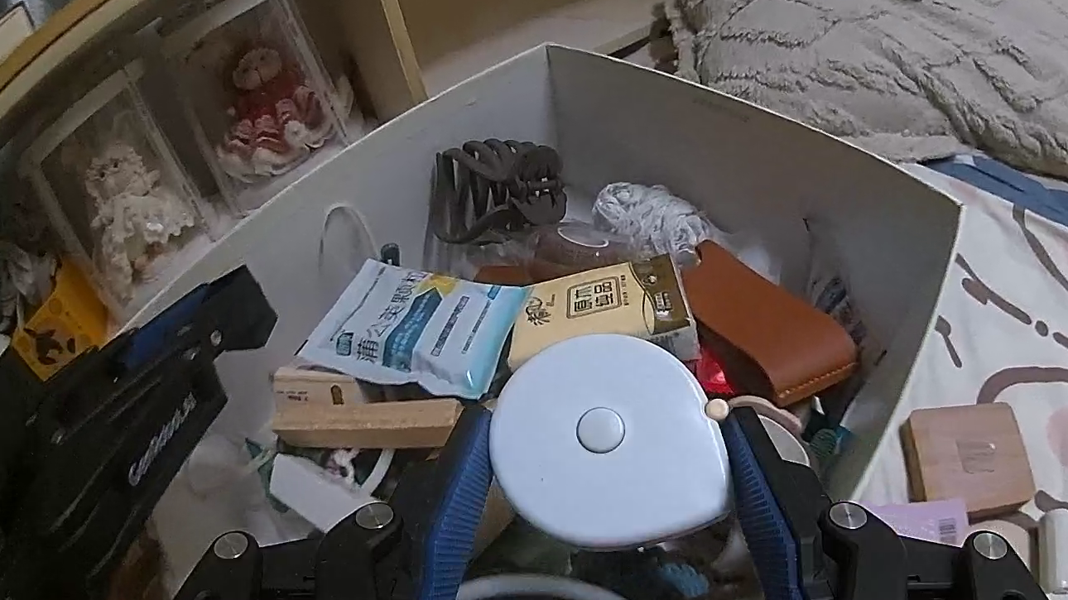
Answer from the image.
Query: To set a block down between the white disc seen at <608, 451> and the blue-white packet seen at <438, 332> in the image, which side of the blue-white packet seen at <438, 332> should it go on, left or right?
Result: Right.
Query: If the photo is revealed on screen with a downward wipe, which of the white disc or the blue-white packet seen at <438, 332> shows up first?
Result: The blue-white packet.
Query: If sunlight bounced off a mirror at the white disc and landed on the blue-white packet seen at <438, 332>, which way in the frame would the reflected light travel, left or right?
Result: Left.
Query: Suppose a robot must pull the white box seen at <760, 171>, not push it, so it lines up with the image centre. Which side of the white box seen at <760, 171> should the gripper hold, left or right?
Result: Left.
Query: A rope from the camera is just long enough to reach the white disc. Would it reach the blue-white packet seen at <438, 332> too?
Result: No.
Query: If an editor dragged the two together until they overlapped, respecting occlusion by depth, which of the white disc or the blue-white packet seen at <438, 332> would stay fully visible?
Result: The white disc.
